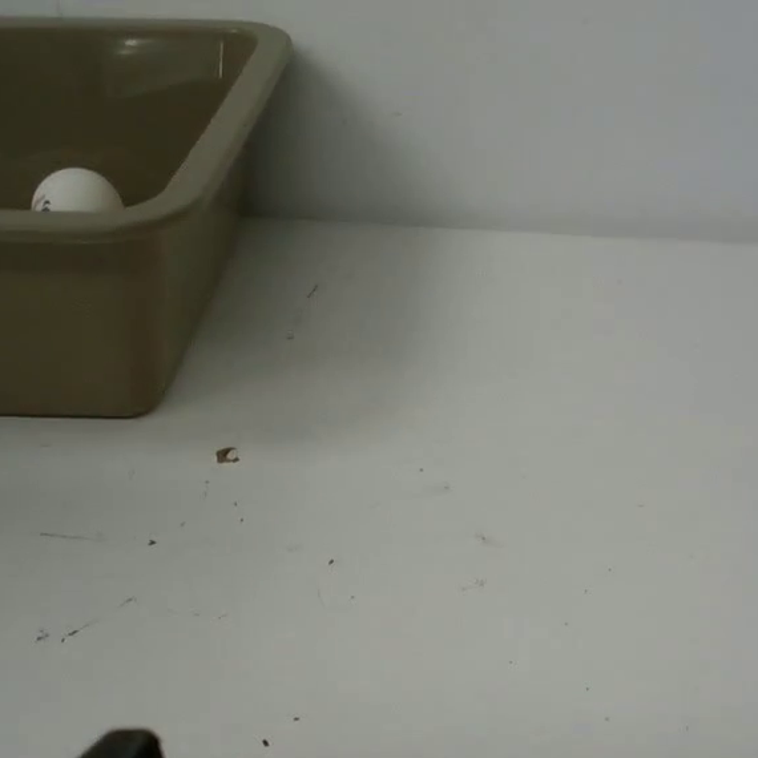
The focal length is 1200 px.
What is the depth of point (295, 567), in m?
0.377
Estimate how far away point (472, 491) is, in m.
0.408
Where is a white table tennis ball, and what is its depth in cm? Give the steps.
Position in the image: (73, 184)
Edges: (36, 190), (115, 190)
Apparent span = 115 - 36 = 79 px
True span ≈ 3.4 cm
Depth = focal length · true span / apparent span = 1200 · 3.4 / 79 = 51.6 cm
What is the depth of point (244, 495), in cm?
40.9
